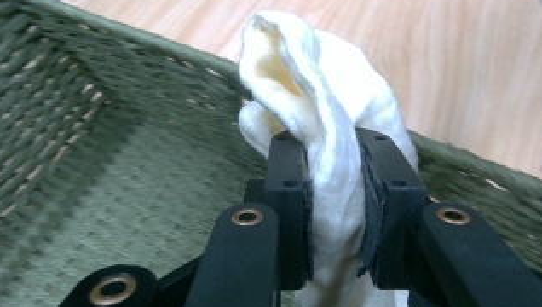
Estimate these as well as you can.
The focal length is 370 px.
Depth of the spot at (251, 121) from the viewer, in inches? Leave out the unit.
4.6
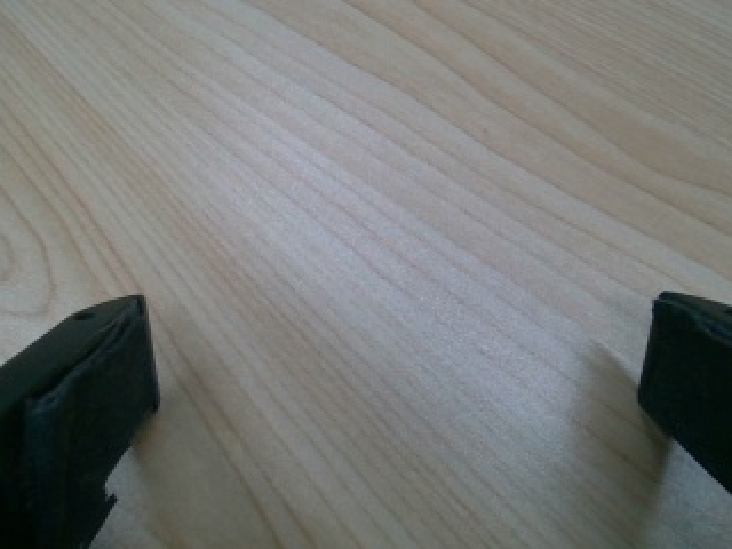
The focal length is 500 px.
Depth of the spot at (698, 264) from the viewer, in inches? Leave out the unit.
4.4
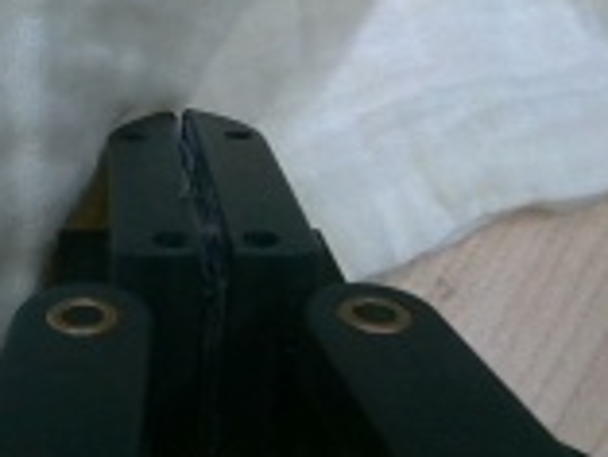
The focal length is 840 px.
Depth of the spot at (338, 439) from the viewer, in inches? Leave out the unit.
2.8
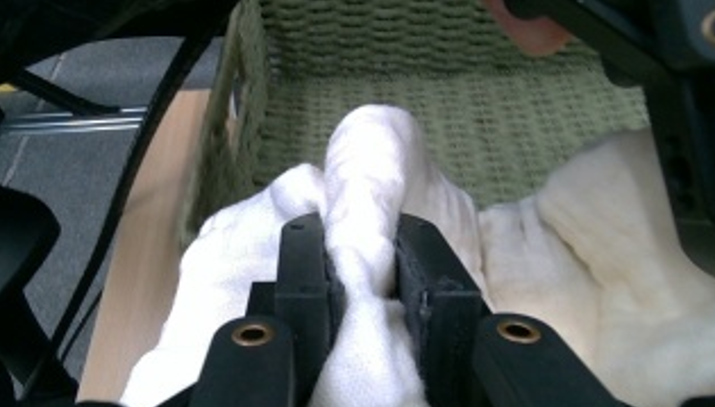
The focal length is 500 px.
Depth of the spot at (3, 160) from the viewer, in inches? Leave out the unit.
48.5
